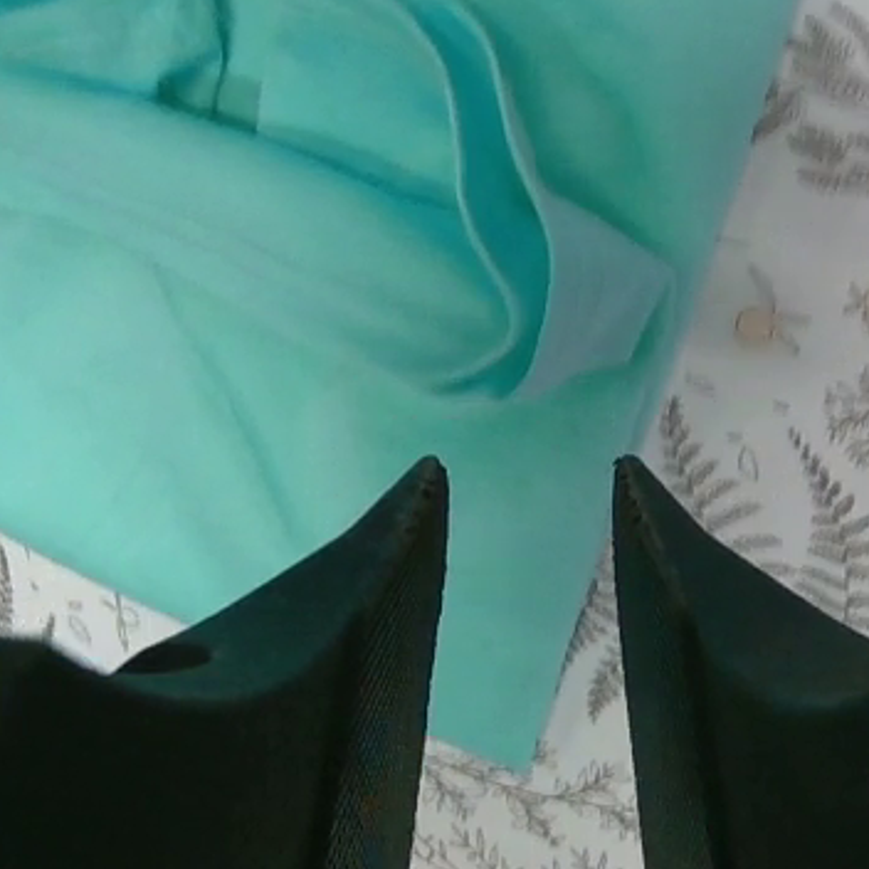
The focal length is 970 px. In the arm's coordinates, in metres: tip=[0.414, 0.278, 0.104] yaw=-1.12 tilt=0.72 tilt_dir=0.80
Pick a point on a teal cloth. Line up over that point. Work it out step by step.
Teal cloth: at (297, 99)
Where the gripper would land: (634, 366)
Gap right in the image ≈ -0.076 m
Gap up in the image ≈ 0.060 m
Image right, in the arm's axes = (cos(yaw), sin(yaw)) = (cos(-1.12), sin(-1.12)) = (0.436, -0.900)
Image up, in the arm's axes = (-sin(yaw), cos(yaw)) = (0.900, 0.436)
Move = gap right * image right + gap up * image up = -0.076 * (0.436, -0.900) + 0.060 * (0.900, 0.436) = (0.021, 0.095) m
New position = tip + move = (0.414, 0.278) + (0.021, 0.095) = (0.435, 0.373) m
Length of the move = sqrt(0.021^2 + 0.095^2) = 0.097 m
Lined up to begin with (within 0.02 m)? 0.097 >= 0.02, so no
